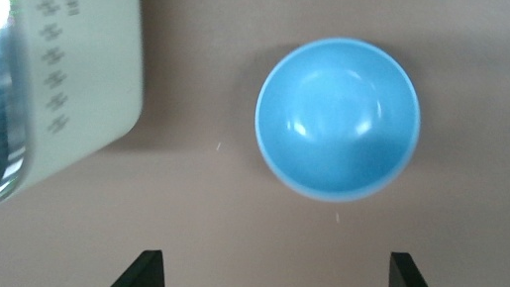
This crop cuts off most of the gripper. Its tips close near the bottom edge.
1. Identify whether the blue bowl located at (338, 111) is left or right of the gripper in the image.
Options: right | left
right
2. If the end effector travels 47 cm straight along where it's pointed, does it stop short of the blue bowl?
Options: No | Yes
No
3. up or down in the picture so the gripper points at the blue bowl
Options: down | up
up
